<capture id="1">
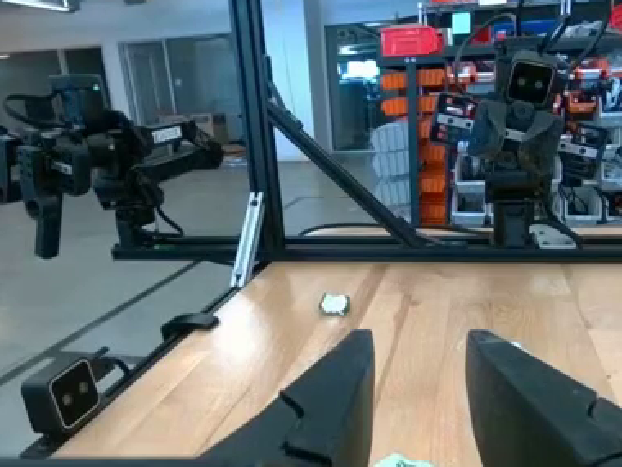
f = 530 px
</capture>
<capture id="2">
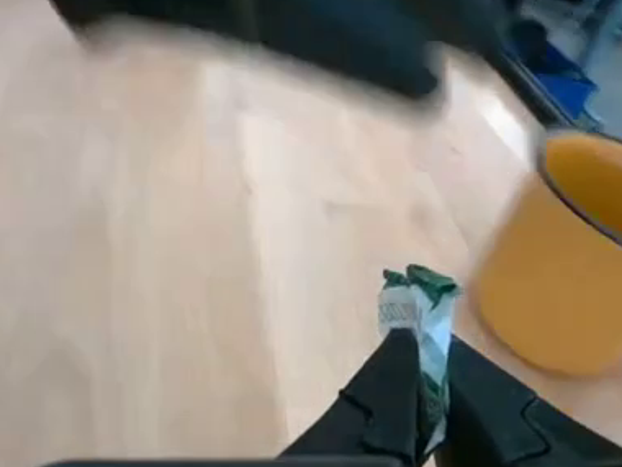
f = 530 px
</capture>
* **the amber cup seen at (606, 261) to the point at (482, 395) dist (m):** 0.2
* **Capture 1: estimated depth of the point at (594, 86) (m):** 2.0
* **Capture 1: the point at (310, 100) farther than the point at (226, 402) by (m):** 4.5
